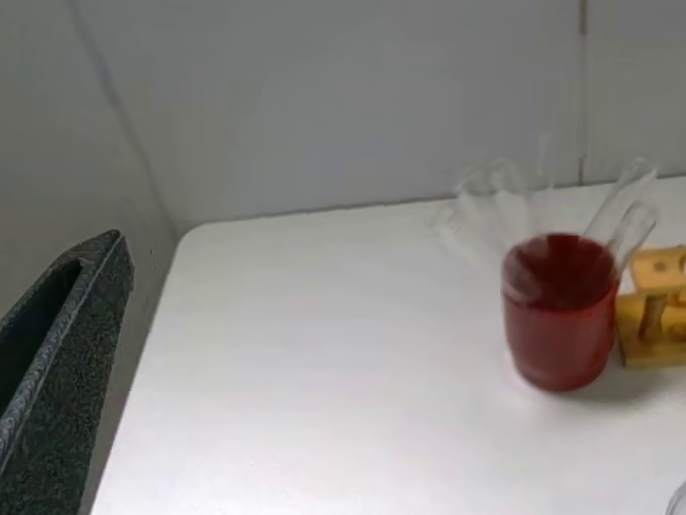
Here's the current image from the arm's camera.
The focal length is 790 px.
what depth is the point at (656, 191) at
In cm, please. Leave out the unit.
=> 68.5
Give a pixel on the cup, and its distance along the optical axis in cm.
=> (556, 333), 51.1 cm
the depth at the point at (665, 345) in cm? Leave out the unit.
=> 55.3
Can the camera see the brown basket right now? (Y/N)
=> N
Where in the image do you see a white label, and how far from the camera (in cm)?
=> not in frame
